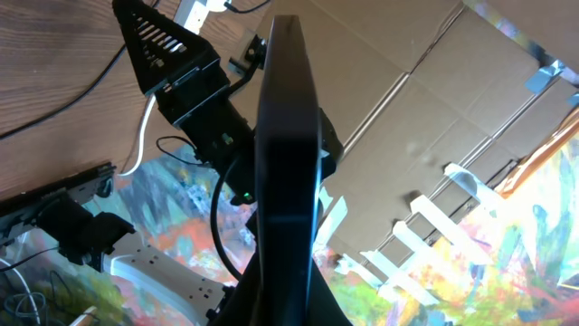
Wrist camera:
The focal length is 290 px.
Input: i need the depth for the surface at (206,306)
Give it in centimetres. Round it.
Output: 44 cm
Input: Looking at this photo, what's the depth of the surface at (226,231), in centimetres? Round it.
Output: 115 cm
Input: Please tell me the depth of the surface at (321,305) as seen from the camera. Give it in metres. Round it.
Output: 0.06 m
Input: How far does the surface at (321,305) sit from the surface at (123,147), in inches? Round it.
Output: 27 in
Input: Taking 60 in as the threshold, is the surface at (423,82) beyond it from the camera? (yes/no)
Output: no
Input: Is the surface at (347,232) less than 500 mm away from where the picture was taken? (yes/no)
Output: no
